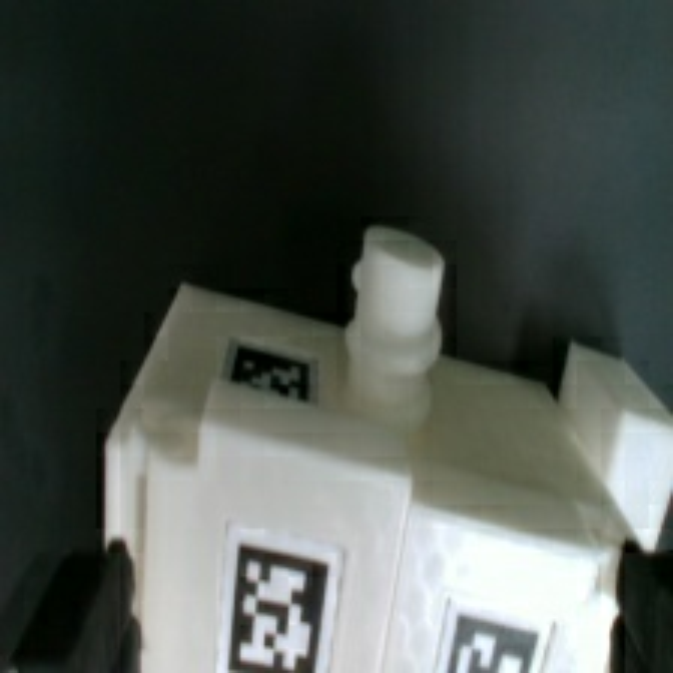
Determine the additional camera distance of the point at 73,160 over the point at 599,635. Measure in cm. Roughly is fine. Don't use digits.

three centimetres

